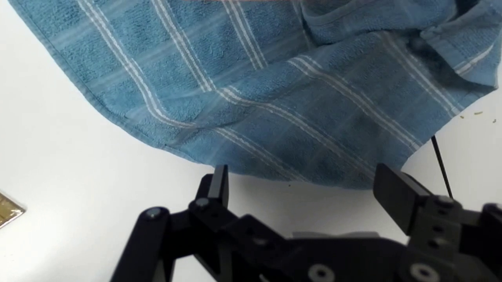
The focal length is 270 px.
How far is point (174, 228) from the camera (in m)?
0.109
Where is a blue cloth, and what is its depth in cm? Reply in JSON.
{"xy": [295, 90], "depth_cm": 27.2}
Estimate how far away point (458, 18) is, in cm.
22.7
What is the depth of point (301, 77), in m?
0.249
